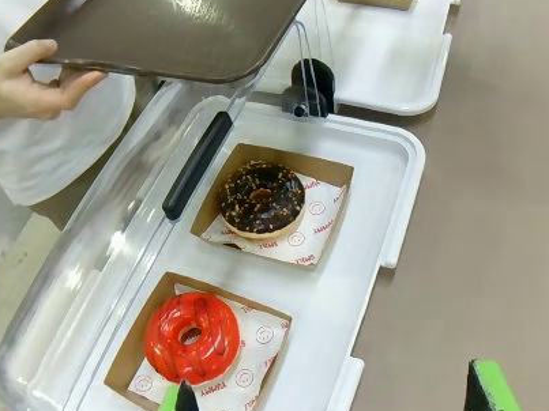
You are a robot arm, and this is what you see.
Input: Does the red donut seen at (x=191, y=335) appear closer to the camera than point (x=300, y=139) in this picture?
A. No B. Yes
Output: B.
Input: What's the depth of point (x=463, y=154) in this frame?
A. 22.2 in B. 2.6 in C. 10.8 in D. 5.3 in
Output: A.
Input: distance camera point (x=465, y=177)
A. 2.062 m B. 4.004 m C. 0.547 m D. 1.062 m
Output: C.
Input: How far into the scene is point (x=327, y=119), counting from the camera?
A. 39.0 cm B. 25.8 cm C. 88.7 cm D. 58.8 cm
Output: D.
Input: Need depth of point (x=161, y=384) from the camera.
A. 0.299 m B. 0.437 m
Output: B.
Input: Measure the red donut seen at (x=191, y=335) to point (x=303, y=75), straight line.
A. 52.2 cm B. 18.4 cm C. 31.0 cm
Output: C.
